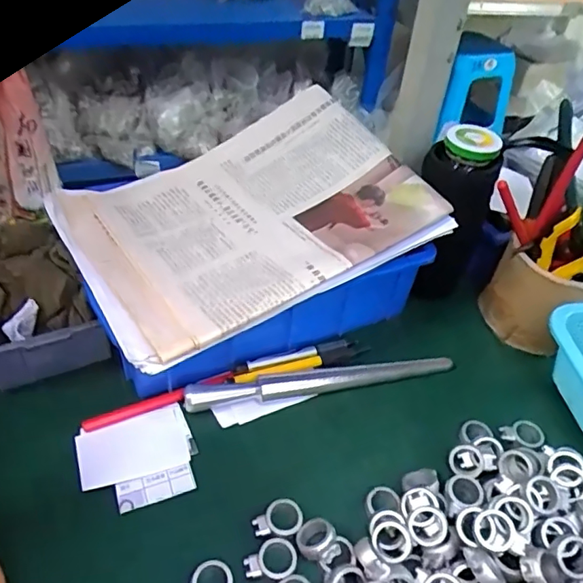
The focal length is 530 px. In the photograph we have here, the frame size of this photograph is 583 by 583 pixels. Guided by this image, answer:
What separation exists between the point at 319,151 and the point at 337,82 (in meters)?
2.03

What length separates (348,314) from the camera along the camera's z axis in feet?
1.64

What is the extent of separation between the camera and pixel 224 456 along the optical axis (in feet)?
1.37

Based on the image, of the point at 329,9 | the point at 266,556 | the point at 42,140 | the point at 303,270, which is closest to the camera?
the point at 266,556

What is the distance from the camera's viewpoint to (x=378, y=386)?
478 mm

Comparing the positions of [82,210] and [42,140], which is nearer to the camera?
[82,210]

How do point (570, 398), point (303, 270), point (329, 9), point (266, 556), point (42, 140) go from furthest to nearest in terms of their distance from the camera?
point (329, 9) > point (42, 140) > point (570, 398) > point (303, 270) > point (266, 556)

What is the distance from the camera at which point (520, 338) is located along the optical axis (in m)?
0.52

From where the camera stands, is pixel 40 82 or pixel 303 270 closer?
pixel 303 270

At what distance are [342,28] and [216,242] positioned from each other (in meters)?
2.04

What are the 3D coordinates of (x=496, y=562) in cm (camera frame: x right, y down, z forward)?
(13.6, 18.1, 35.2)

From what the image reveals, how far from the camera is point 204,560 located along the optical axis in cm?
34.9

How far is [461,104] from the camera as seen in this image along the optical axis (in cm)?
206.3

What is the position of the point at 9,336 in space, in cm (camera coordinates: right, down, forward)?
(-23.9, 3.8, 44.9)

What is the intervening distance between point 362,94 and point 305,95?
1.92m

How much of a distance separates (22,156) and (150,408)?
160.1cm

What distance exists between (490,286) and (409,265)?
12.0 cm

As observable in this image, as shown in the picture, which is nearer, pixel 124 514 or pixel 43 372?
pixel 124 514

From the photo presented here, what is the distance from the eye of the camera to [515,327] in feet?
1.70

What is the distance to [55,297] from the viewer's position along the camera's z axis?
1.529 feet

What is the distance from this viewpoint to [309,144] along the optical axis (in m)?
0.53

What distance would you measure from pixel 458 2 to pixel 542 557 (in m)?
0.41

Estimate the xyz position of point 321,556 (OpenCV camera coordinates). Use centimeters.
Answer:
(2.0, 17.5, 35.0)
